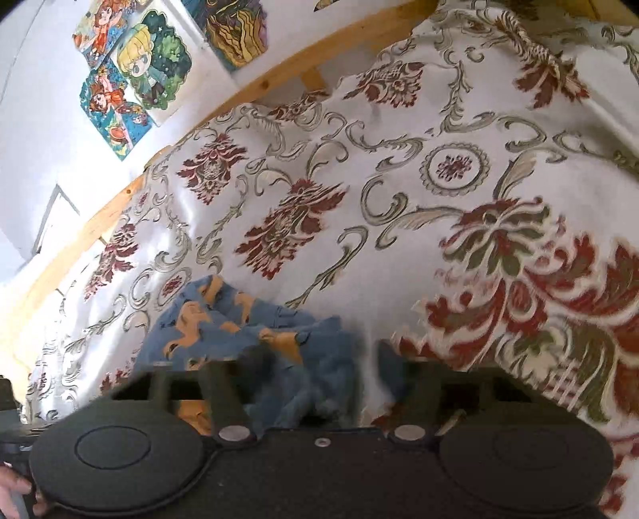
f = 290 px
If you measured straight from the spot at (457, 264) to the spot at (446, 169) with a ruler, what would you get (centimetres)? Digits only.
12.9
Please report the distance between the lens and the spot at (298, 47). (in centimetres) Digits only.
61.7
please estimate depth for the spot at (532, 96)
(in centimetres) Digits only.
20.5
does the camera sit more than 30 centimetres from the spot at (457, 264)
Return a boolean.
false
